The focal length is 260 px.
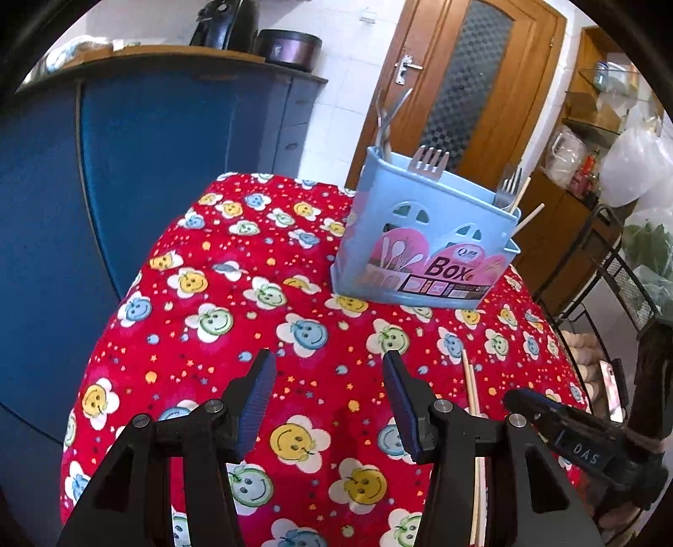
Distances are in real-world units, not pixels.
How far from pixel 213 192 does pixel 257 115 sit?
1.827ft

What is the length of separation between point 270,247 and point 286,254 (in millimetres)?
21

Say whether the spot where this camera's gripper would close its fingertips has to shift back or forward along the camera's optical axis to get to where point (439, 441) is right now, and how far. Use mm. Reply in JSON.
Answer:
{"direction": "back", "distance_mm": 67}

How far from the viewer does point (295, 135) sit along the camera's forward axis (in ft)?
3.65

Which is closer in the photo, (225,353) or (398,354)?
(398,354)

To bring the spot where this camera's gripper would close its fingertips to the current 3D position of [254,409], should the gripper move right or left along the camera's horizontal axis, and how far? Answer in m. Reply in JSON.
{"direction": "left", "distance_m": 0.027}

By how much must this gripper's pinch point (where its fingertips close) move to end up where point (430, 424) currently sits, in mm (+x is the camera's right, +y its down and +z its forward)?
(32, 9, -60)

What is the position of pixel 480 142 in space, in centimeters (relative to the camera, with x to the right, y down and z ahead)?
(78.5, -77.2, 104.7)

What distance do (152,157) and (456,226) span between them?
555 millimetres

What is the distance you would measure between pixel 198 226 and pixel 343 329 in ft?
0.73

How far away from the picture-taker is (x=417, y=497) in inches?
5.05

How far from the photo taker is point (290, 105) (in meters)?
0.89

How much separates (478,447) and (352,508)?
0.11 m

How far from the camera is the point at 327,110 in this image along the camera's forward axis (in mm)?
1159

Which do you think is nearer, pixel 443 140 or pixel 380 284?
pixel 380 284

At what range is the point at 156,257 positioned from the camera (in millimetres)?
228

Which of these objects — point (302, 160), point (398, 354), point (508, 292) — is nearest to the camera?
point (398, 354)

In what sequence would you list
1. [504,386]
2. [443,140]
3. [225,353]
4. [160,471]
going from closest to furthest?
[160,471] → [225,353] → [504,386] → [443,140]

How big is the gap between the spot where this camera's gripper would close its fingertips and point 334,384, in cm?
6.5

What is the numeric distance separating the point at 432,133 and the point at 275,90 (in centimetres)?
82.4

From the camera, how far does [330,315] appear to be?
0.22 metres

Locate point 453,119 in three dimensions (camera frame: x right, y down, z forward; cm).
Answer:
(62.5, -86.6, 101.8)

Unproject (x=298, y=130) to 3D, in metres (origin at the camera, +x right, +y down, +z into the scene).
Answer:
(-0.166, -0.787, 1.117)

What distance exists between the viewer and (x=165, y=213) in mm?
517

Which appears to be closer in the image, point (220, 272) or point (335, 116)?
point (220, 272)

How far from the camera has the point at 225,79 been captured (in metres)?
0.46

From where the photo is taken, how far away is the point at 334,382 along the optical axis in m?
0.18
